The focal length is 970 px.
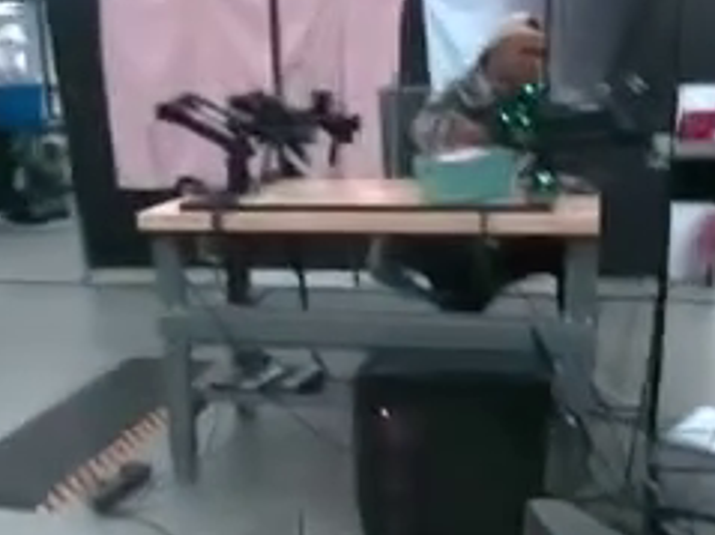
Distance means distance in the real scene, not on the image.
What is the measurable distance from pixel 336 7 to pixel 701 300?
6.495 ft

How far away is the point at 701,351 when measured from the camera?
3.536m

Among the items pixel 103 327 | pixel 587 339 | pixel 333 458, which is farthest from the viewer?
pixel 103 327

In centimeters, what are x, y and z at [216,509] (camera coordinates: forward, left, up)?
(265.4, 39.6, -68.0)

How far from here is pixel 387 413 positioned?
7.891 feet

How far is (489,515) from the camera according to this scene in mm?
2405

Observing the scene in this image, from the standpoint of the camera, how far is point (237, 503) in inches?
106.13

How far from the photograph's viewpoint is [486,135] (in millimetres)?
2858

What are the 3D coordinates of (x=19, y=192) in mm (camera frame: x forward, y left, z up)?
(5974, 2091, 455)

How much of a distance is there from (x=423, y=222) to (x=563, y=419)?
1.989 ft

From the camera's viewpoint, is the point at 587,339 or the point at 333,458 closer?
the point at 587,339

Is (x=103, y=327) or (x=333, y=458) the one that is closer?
(x=333, y=458)

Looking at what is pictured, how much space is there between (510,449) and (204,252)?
3.354 ft

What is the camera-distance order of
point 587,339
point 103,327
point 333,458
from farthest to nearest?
point 103,327
point 333,458
point 587,339

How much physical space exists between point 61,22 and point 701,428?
144.95 inches

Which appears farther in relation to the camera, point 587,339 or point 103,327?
point 103,327

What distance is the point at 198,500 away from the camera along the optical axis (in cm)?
271.8

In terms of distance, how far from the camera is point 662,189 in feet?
8.626

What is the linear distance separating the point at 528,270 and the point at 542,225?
0.318m

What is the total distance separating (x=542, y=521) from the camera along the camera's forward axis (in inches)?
3.88

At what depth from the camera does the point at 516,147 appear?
2799mm

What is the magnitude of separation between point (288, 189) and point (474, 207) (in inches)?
24.15

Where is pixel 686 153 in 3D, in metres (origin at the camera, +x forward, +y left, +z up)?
(2.620, -0.858, 0.290)
